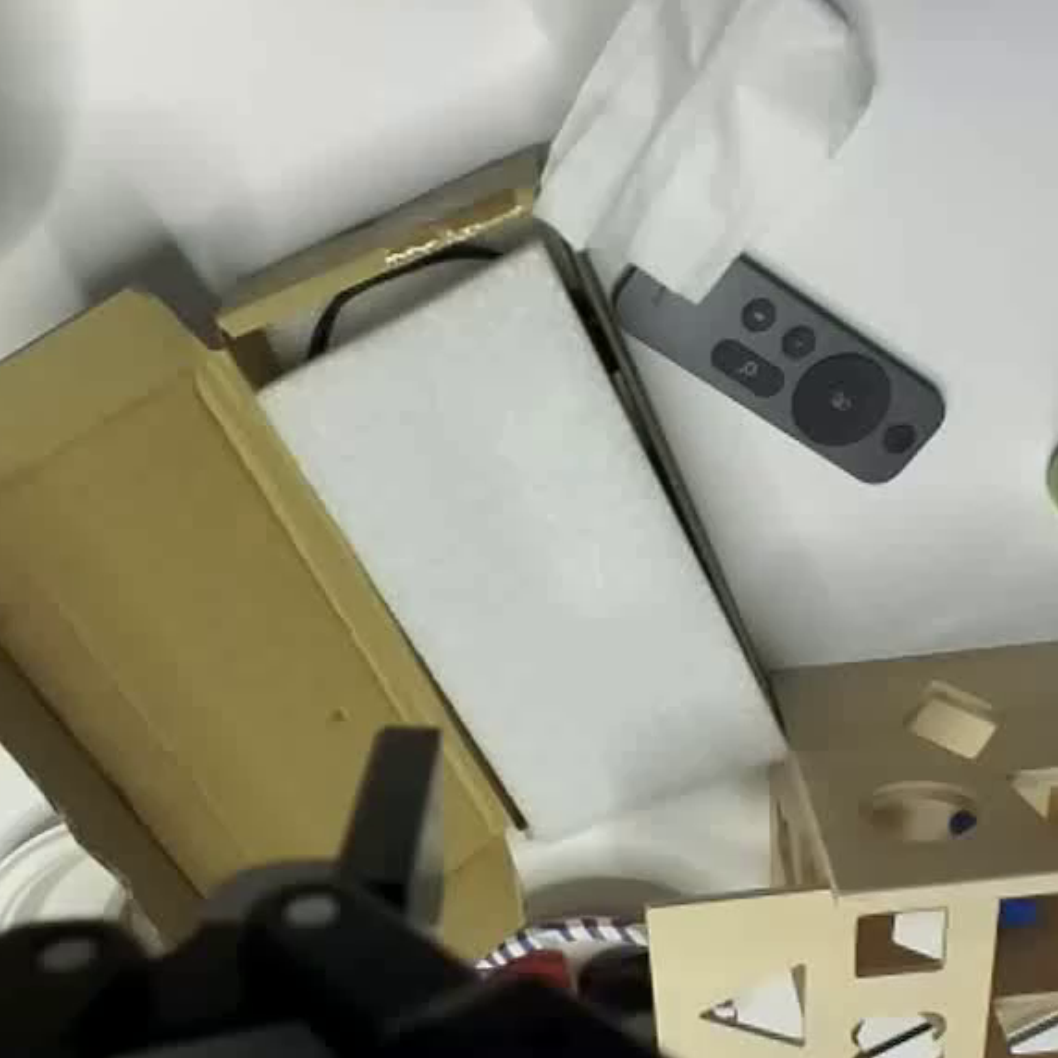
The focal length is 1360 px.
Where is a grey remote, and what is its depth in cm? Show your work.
Position in the image: (750, 337)
Opposite edges: (747, 407), (812, 303)
Size in the image = √((812 - 747)² + (407 - 303)²) = 123 px
Actual size ≈ 4.6 cm
Distance from the camera = focal length · actual size / size in the image = 1360 · 4.6 / 123 = 50.9 cm
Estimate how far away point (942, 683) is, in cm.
58.7
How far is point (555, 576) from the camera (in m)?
0.514
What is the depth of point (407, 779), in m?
0.141
